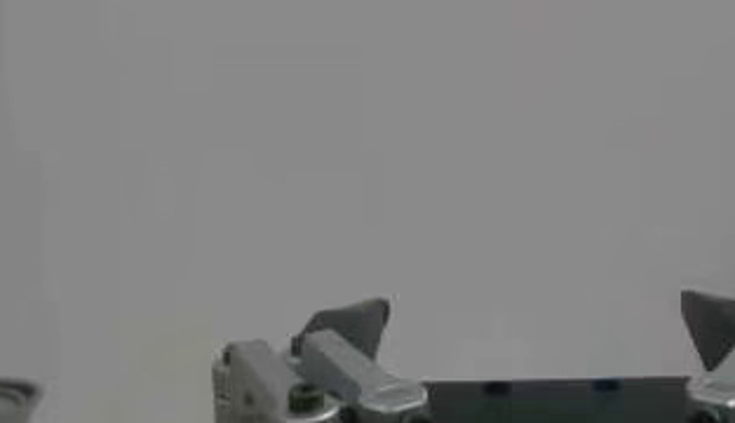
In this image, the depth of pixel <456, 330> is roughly 26 in.
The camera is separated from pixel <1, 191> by 26 in.
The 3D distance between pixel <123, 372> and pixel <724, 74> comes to 22 in.
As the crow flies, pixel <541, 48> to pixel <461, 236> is 7 in.
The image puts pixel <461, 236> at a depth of 26 in.
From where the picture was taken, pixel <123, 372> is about 26 in away.
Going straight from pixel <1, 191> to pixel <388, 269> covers 12 in.
